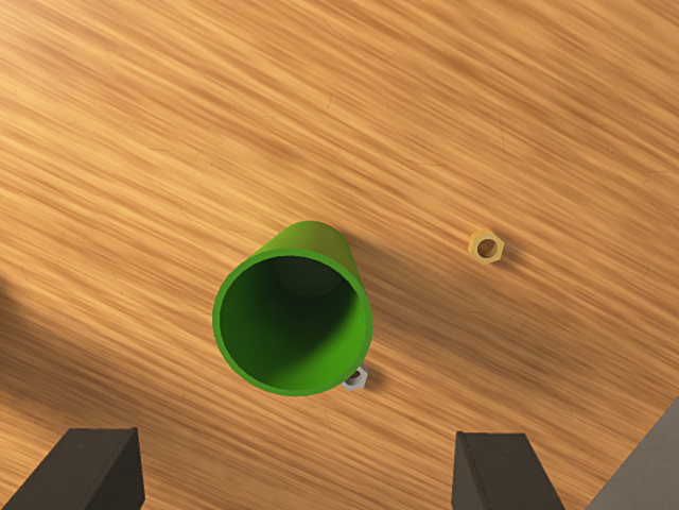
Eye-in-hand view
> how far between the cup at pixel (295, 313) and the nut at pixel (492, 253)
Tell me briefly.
Looks like 11.0 centimetres.
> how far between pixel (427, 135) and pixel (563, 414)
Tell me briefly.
Looks like 18.6 centimetres.
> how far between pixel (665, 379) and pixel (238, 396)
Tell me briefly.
Looks like 25.2 centimetres.
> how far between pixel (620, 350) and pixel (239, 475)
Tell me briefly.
Looks like 24.3 centimetres.
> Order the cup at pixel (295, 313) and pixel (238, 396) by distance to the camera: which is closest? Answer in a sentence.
The cup at pixel (295, 313) is nearer.
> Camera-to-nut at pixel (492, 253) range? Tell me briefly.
29.1 centimetres or so.
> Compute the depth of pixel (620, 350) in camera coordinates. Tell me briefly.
Around 31.0 centimetres.
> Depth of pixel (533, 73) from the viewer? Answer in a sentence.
It's roughly 26.8 centimetres from the lens.
